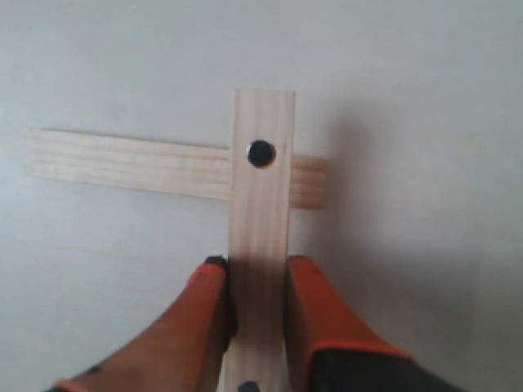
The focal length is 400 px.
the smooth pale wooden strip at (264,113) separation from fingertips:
2.0 in
